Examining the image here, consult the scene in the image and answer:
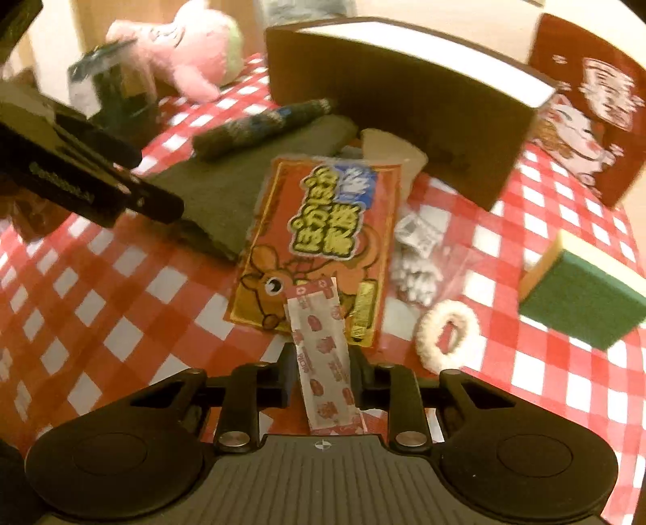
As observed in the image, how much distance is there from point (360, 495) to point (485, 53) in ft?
1.726

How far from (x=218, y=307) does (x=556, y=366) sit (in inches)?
10.25

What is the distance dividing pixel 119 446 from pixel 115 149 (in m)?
0.224

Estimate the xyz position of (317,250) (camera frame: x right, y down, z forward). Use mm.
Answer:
(-3, -20, 204)

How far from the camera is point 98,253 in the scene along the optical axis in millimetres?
231

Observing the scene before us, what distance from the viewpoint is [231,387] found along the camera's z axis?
0.079 m

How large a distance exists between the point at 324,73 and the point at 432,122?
14.2 centimetres

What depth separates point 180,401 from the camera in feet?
0.226

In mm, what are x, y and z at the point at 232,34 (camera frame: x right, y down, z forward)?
(-148, -402, 358)

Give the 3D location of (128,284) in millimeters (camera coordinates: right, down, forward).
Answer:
(-159, 4, 213)

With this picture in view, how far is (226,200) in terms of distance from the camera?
0.228 m

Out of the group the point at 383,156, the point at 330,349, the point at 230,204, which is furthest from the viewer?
the point at 383,156

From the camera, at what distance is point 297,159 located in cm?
23.9

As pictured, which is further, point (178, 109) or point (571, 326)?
point (178, 109)

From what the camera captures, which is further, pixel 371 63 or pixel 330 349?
pixel 371 63

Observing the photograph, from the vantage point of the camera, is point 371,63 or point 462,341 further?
point 371,63

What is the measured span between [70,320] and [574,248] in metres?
0.392

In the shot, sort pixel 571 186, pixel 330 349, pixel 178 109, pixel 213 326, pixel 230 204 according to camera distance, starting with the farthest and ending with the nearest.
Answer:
pixel 178 109
pixel 571 186
pixel 230 204
pixel 213 326
pixel 330 349

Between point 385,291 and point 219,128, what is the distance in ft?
0.660

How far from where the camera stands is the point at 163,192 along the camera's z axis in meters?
0.150

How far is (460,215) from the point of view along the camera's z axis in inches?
10.21

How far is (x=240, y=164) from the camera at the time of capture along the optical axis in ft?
0.813

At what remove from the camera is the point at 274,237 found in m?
0.213
